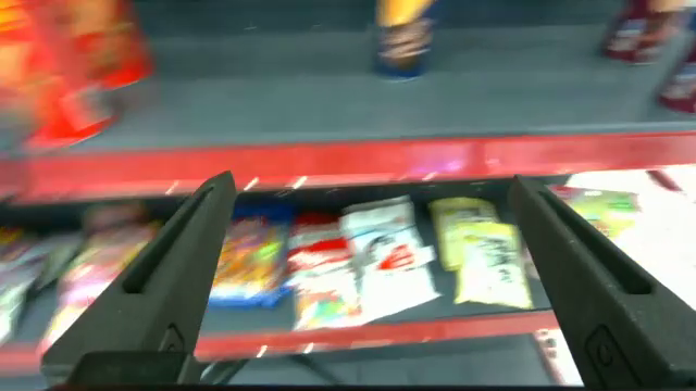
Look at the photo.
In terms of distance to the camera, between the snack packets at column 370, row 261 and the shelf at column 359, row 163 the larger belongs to the snack packets.
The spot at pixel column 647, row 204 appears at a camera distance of 66.5 cm.
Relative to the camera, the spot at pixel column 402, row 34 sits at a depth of 40.2 cm.
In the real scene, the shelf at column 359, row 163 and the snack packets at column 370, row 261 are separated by 37.3 cm, point to point.
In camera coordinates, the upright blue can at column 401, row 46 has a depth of 41.1 cm.
